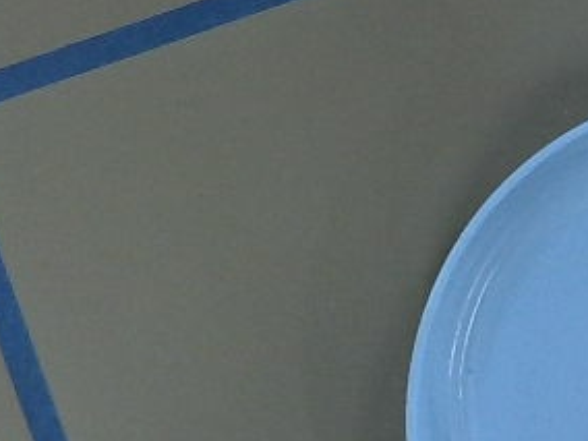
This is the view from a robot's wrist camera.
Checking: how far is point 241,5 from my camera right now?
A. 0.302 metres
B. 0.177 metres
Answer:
A.
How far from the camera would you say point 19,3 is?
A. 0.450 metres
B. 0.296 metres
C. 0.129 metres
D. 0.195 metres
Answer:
B.
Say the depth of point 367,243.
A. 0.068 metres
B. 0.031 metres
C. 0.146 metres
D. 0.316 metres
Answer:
D.
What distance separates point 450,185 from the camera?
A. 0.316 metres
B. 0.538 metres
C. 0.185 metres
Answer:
A.
